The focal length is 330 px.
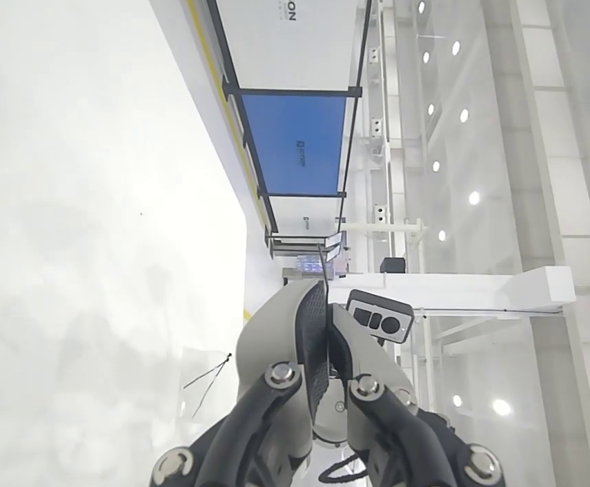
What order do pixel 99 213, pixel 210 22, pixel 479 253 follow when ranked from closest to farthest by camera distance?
pixel 99 213 → pixel 210 22 → pixel 479 253

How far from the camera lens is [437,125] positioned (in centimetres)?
498.0

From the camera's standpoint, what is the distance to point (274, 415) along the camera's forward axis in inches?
3.05

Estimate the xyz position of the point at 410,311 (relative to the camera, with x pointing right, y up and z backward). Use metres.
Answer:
(0.111, -0.064, -0.283)

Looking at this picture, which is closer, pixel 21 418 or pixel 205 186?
pixel 21 418

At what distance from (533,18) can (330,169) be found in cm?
286.4

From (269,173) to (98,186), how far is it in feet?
9.35

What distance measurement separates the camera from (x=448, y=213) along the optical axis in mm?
4562

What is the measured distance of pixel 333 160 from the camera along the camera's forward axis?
284.6 centimetres

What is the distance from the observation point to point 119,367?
0.930ft

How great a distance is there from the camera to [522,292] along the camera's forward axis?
9.114ft

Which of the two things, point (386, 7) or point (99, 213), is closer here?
point (99, 213)

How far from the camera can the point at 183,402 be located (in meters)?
0.40

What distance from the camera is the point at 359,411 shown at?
79mm

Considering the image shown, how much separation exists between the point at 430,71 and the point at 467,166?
1986 mm

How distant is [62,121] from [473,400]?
454.6 cm

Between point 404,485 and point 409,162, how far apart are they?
18.931 feet

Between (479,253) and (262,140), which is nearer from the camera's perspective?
(262,140)

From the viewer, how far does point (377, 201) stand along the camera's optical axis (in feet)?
16.62

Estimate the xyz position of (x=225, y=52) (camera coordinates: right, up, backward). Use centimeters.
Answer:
(-39.6, 110.5, -214.7)

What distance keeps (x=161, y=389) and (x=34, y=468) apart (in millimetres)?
165

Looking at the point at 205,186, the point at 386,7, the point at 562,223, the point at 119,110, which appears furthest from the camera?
the point at 386,7

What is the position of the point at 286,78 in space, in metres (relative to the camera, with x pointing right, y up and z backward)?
(-0.039, 1.025, -2.234)
